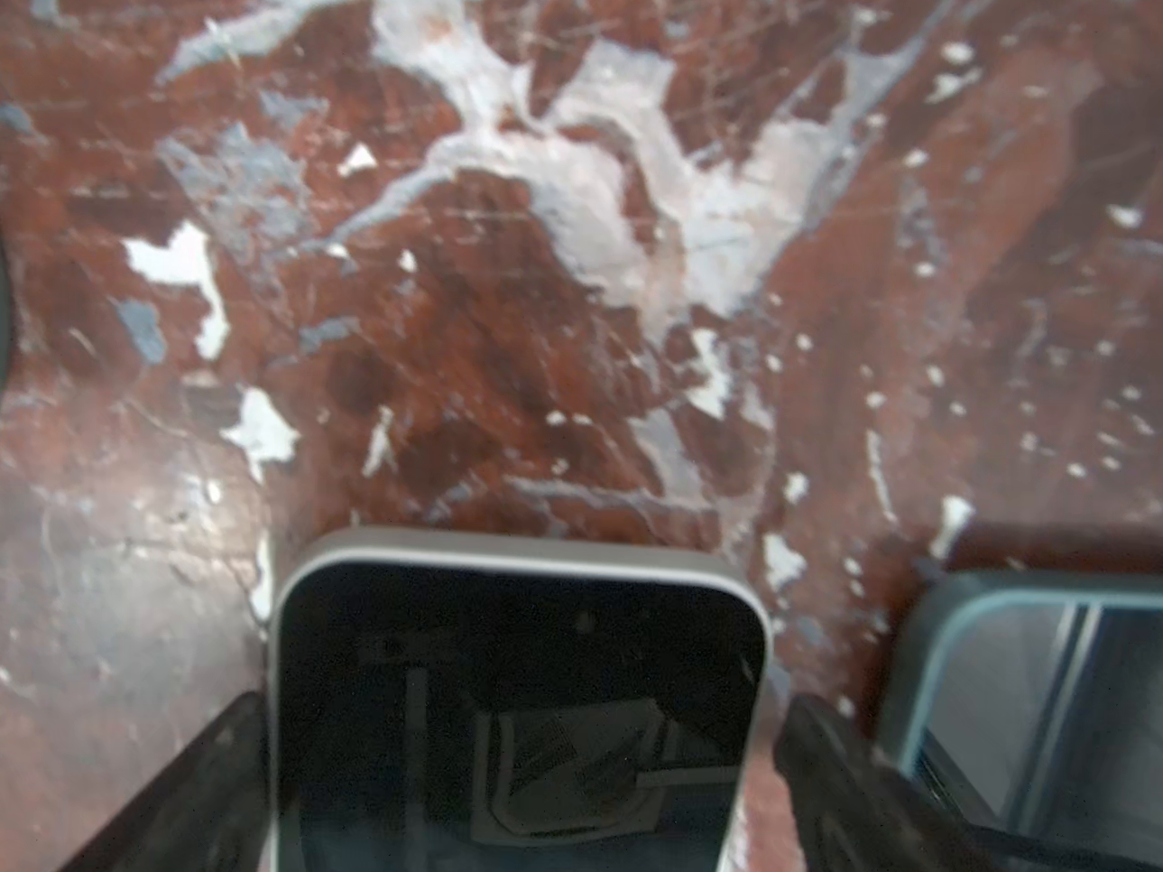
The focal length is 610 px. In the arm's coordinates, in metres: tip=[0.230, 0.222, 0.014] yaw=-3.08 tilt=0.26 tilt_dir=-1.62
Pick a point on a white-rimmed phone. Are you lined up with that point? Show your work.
White-rimmed phone: at (518, 720)
Spot straight below the gripper: (514, 723)
Gap right in the image: about 0.000 m
Gap up in the image: about 0.003 m
Image right, in the arm's axes = (cos(yaw), sin(yaw)) = (cos(-3.08), sin(-3.08)) = (-0.998, -0.062)
Image up, in the arm's axes = (-sin(yaw), cos(yaw)) = (0.062, -0.998)
Move = gap right * image right + gap up * image up = 0.000 * (-0.998, -0.062) + 0.003 * (0.062, -0.998) = (0.000, -0.003) m
Goal = tip + move = (0.230, 0.222) + (0.000, -0.003) = (0.230, 0.219) m
Distance to move = sqrt(0.000^2 + (-0.003)^2) = 0.003 m
Lined up (within 0.02 m)? 0.003 < 0.02, so yes
